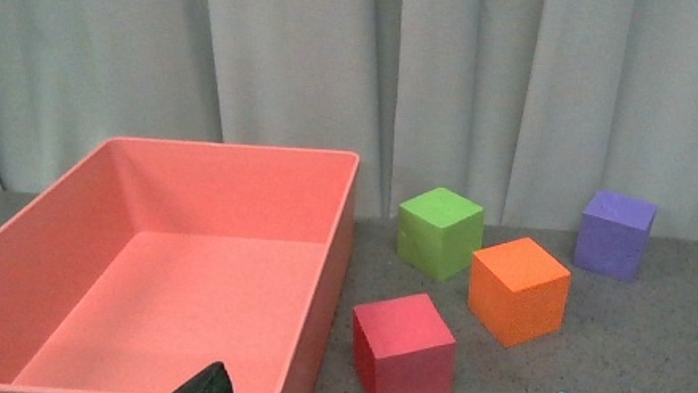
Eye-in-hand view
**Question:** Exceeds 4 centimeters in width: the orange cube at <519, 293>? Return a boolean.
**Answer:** true

